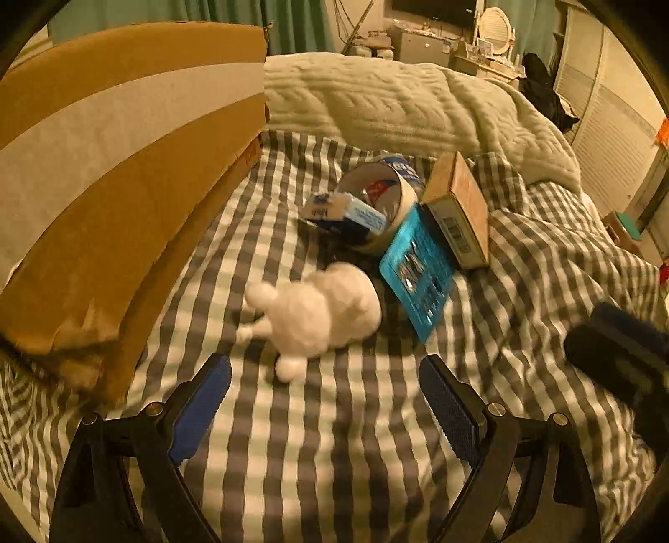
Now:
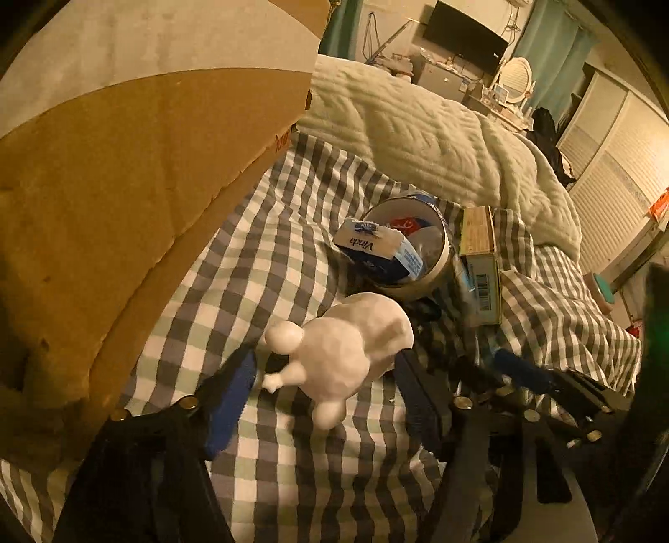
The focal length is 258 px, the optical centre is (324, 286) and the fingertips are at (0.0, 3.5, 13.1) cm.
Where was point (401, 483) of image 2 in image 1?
[390, 432]
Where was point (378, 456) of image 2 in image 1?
[357, 402]
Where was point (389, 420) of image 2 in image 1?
[371, 369]
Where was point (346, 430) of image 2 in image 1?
[322, 378]
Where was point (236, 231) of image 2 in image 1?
[219, 226]
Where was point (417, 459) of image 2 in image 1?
[410, 407]
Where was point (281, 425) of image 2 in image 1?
[261, 374]
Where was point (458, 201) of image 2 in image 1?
[435, 155]
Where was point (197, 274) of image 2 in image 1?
[188, 266]
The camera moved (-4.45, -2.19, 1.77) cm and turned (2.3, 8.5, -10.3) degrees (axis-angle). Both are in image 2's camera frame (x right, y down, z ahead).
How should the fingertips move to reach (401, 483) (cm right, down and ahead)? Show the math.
Match in image 1: (390, 432)
Lens distortion: too large to triangulate
Depth by eye: about 11.5 cm
Right of the camera: about 4.6 cm
Down from the camera: about 11.8 cm
Offset = (right, down, depth) - fingertips = (4.6, 11.8, 11.5) - (0.0, 3.5, 13.1) = (4.6, 8.3, -1.6) cm
Is that point where the fingertips would close? no
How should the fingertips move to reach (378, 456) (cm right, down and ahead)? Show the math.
Match in image 1: (357, 402)
Lens distortion: too large to triangulate
Depth by eye: about 12.1 cm
Right of the camera: about 3.1 cm
Down from the camera: about 9.7 cm
Offset = (right, down, depth) - fingertips = (3.1, 9.7, 12.1) - (0.0, 3.5, 13.1) = (3.1, 6.2, -1.0) cm
Is that point where the fingertips would close? no
